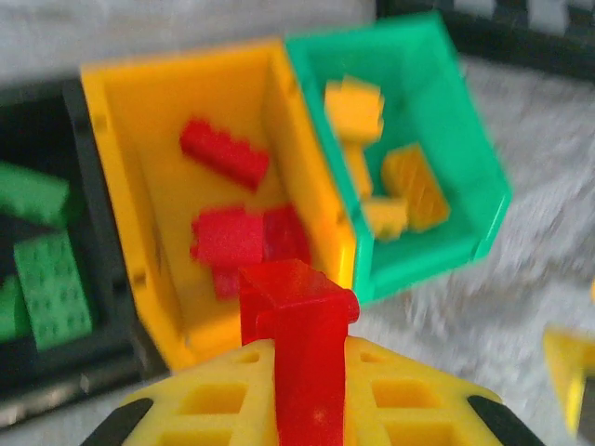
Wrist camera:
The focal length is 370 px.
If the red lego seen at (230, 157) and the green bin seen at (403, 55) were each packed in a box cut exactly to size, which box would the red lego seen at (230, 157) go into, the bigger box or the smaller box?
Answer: The smaller box.
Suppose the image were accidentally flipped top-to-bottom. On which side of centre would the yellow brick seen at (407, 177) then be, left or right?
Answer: Right.
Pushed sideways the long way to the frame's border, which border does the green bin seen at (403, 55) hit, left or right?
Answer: Left.
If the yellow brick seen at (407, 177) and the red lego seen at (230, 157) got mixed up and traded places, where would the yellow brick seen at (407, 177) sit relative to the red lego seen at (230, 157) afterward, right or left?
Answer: Left.
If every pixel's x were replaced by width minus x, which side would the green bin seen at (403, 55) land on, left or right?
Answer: Left.
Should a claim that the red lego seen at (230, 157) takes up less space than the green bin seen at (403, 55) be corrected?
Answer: No.
